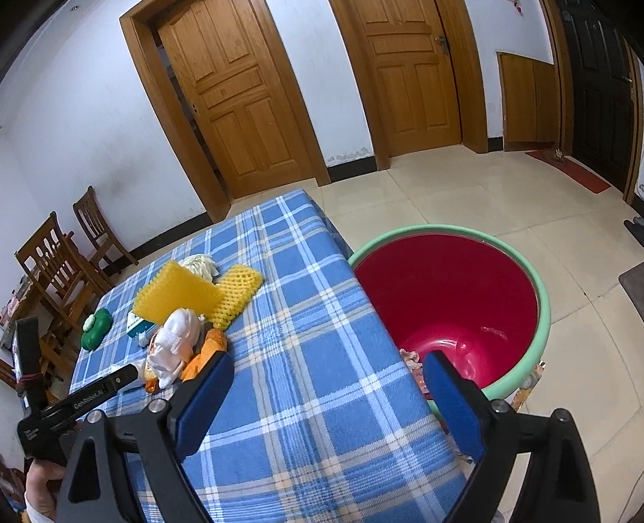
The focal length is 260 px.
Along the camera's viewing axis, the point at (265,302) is 0.27 m out.
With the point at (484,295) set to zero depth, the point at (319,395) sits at -0.14 m.
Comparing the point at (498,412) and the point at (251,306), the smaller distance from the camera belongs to the point at (498,412).
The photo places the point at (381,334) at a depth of 0.20 m.
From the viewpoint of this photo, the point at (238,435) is 0.16 m away.
